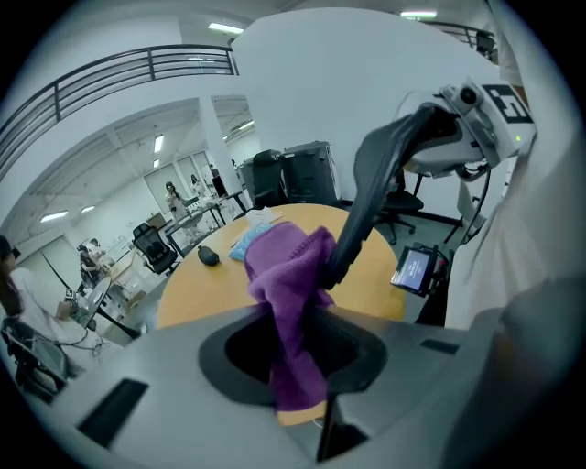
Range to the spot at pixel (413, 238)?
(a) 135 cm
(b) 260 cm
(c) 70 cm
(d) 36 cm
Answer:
(a) 135 cm
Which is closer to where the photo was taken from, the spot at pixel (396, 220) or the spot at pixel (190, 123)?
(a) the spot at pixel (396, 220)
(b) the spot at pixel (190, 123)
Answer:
(a) the spot at pixel (396, 220)
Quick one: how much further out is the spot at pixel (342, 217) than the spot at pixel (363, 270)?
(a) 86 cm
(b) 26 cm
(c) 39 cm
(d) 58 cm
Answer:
(b) 26 cm
